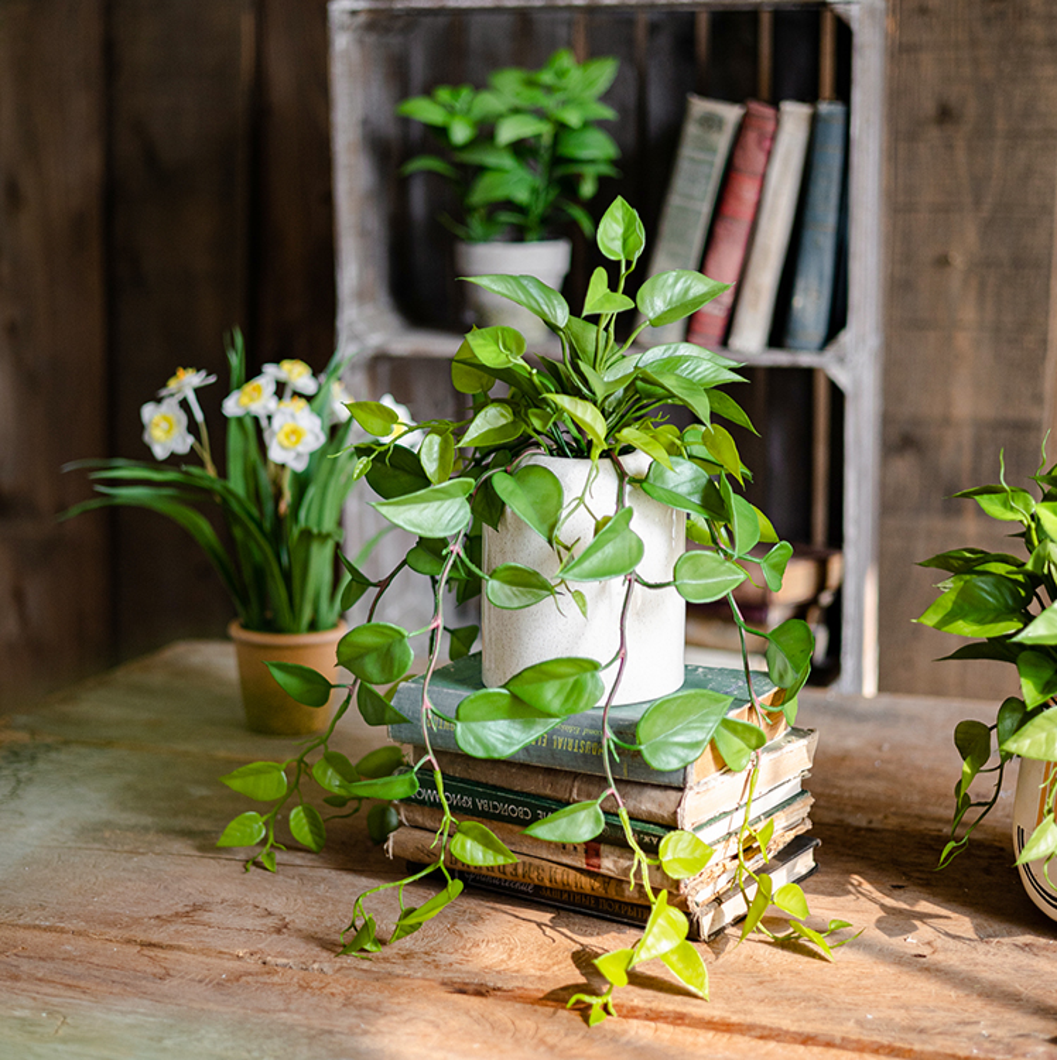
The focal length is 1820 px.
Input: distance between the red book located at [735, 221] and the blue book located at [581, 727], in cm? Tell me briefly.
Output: roughly 77 cm
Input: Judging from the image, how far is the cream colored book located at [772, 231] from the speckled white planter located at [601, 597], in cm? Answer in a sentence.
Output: The distance is about 73 cm.
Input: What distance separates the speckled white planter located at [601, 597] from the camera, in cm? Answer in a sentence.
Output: I'd estimate 97 cm.
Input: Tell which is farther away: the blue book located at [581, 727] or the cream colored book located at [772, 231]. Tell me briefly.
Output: The cream colored book, by depth.
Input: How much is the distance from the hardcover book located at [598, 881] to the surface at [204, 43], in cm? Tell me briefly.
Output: 126 cm or so.
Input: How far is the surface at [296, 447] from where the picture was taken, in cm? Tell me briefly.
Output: 125 cm, roughly.
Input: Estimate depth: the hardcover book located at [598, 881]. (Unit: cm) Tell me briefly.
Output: Somewhere near 99 cm.
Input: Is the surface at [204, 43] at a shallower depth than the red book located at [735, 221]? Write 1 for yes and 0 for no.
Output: 0
